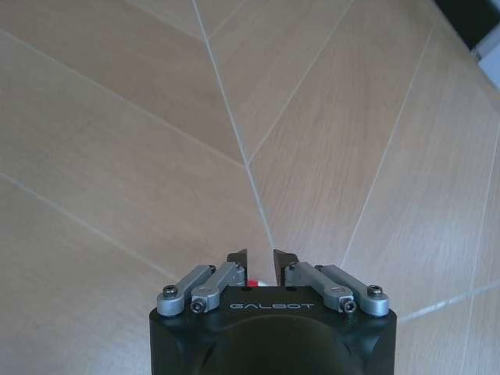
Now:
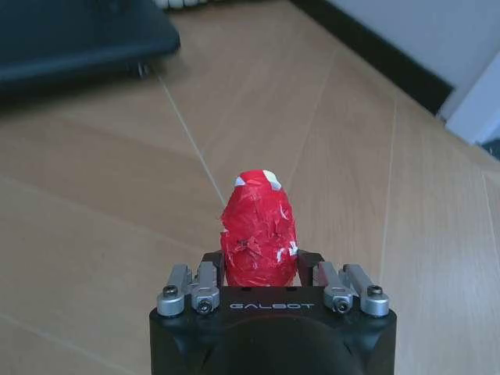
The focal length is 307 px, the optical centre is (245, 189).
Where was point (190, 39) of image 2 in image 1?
out of view
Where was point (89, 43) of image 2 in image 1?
out of view
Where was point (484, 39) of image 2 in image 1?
out of view
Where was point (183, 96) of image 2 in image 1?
out of view
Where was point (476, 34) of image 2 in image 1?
out of view
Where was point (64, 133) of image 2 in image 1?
out of view
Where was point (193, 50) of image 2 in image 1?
out of view
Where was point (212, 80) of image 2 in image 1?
out of view
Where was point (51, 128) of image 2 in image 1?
out of view
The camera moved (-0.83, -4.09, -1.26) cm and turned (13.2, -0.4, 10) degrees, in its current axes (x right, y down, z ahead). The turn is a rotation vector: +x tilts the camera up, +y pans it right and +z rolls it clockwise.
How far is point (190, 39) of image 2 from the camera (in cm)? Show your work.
Match in image 1: out of view, so can't triangulate
Estimated depth ≈ 66.1 cm
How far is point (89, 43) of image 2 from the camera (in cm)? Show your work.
Match in image 1: out of view, so can't triangulate
Estimated depth ≈ 46.5 cm
